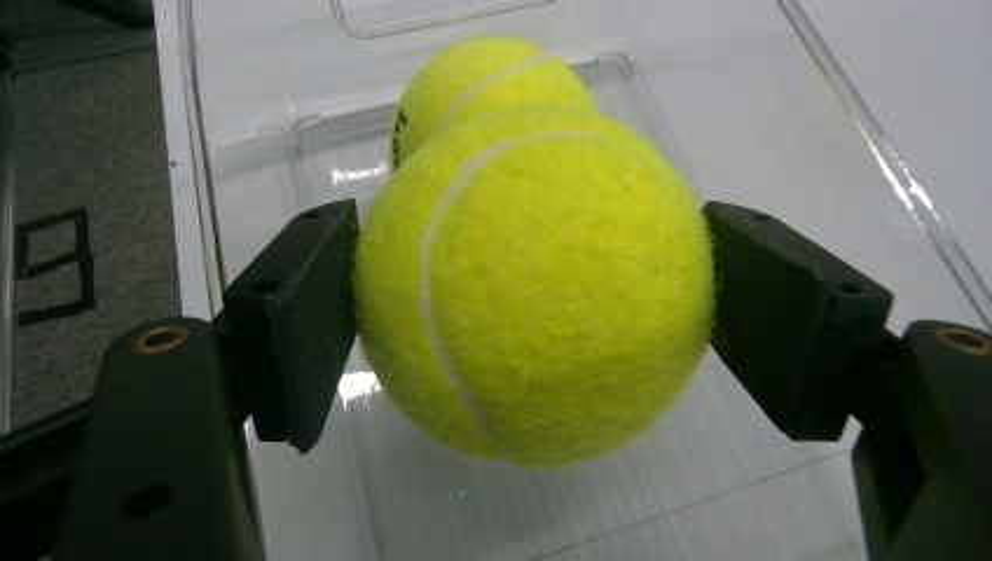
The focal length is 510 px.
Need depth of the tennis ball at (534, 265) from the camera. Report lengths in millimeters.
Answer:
80 mm
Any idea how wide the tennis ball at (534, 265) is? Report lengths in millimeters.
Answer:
65 mm
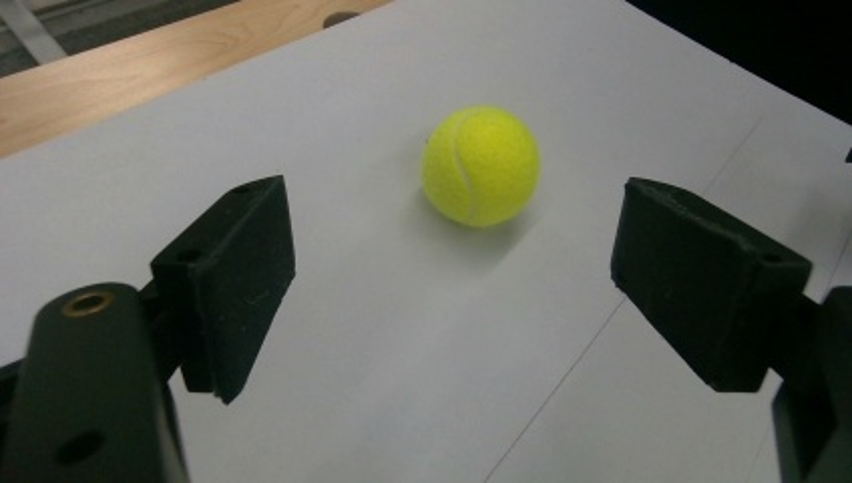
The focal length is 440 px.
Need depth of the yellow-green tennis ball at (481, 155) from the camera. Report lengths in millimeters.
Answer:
217 mm
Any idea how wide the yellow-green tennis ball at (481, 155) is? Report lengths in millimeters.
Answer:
60 mm
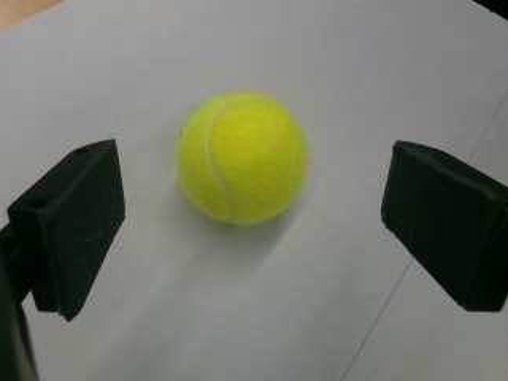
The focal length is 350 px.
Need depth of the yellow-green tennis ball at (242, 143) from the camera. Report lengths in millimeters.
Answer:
147 mm
